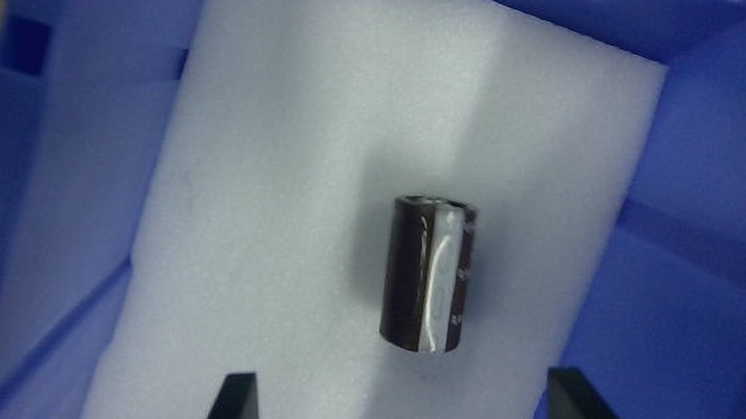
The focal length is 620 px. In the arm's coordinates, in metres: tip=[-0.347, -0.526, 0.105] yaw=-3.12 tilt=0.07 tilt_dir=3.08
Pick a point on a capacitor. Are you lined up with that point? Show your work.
Capacitor: pixel (433, 227)
Spot straight below the gripper: (365, 279)
Gap right in the picture ≈ 0.024 m
Gap up in the picture ≈ 0.027 m
Picture right, in the arm's axes = (cos(yaw), sin(yaw)) = (cos(-3.12), sin(-3.12)) = (-1.000, -0.022)
Picture up, in the arm's axes = (-sin(yaw), cos(yaw)) = (0.022, -1.000)
Move = gap right × picture right + gap up × picture up = 0.024 × (-1.000, -0.022) + 0.027 × (0.022, -1.000) = (-0.023, -0.028) m
Goal = tip + move = (-0.347, -0.526) + (-0.023, -0.028) = (-0.370, -0.554) m
Length of the move = √((-0.023)² + (-0.028)²) = 0.036 m
Lined up (within 0.02 m)? 0.036 ≥ 0.02, so no
